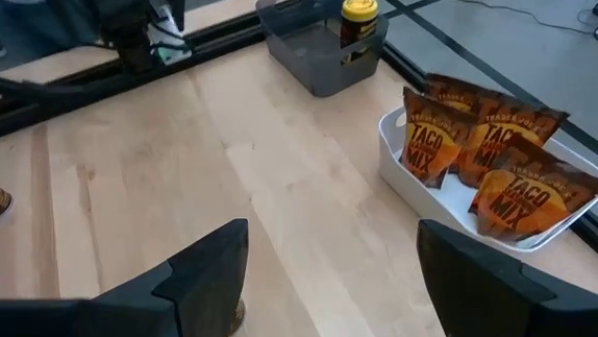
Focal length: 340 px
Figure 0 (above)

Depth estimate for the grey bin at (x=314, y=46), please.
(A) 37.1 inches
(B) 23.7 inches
(B)
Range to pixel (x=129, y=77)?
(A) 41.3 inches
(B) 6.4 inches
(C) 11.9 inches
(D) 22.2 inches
(D)
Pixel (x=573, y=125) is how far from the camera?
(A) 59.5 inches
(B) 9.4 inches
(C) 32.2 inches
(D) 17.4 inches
(A)
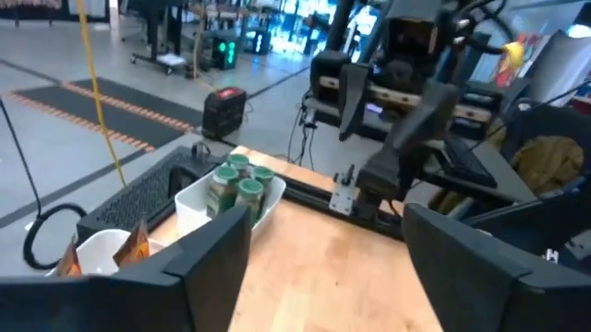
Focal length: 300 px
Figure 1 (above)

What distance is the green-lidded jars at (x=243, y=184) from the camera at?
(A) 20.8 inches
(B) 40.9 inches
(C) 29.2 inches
(A)
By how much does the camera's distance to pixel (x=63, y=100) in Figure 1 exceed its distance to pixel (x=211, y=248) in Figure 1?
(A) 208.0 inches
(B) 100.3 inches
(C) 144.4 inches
(B)
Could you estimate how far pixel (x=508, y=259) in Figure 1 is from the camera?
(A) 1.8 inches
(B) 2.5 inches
(B)
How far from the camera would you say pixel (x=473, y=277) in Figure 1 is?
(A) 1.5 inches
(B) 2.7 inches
(B)
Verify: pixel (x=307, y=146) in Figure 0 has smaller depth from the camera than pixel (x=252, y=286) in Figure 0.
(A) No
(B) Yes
(A)
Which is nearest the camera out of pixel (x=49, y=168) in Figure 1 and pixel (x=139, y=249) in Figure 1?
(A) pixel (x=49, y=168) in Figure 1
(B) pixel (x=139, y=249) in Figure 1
(B)
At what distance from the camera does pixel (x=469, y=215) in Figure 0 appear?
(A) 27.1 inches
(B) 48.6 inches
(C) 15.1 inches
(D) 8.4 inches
(C)
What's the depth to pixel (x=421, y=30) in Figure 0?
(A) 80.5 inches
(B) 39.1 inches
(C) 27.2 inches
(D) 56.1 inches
(A)
